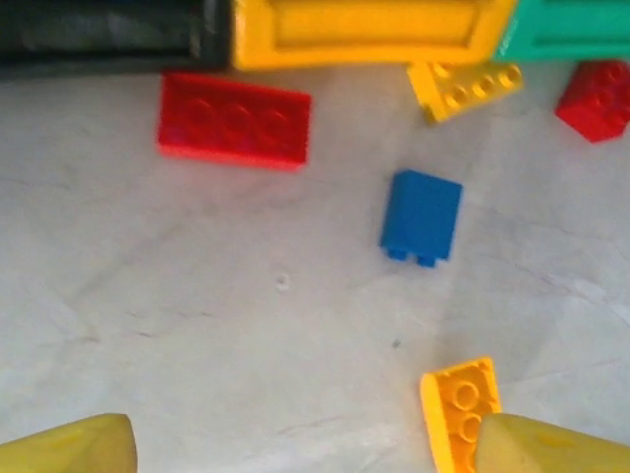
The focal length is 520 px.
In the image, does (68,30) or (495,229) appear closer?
(68,30)

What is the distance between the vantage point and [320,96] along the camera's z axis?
0.828ft

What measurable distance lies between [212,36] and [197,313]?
119 millimetres

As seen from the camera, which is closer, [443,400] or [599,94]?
[443,400]

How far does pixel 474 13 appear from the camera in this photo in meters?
0.225

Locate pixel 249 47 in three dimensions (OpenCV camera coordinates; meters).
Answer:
(-0.026, -0.074, 0.203)

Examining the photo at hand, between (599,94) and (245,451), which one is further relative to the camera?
(599,94)

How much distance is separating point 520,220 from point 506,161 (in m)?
0.033

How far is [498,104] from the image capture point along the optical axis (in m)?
0.278

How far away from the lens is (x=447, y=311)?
0.873 ft

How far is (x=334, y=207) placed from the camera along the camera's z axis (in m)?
0.252

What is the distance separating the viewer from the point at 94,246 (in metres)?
0.223

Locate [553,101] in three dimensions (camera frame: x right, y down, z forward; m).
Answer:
(0.132, -0.074, 0.288)

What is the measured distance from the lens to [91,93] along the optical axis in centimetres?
22.4

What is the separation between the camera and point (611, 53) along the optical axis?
0.259 m

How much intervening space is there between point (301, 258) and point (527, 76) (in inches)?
6.32

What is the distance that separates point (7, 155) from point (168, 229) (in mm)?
74

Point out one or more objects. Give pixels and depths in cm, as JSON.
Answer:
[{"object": "counter", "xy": [151, 312], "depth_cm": 22.8}]
